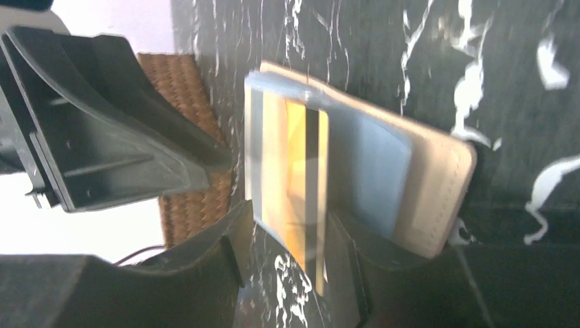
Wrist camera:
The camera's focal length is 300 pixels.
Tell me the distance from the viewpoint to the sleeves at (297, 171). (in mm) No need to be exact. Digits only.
143
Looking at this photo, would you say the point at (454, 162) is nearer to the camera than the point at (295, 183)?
yes
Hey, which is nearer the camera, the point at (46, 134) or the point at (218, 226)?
point at (218, 226)
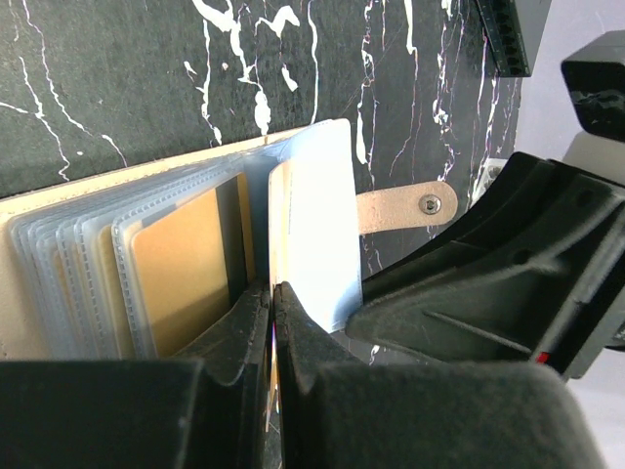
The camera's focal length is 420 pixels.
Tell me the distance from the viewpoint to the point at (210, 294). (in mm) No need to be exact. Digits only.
114
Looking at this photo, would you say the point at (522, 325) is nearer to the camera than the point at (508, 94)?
yes
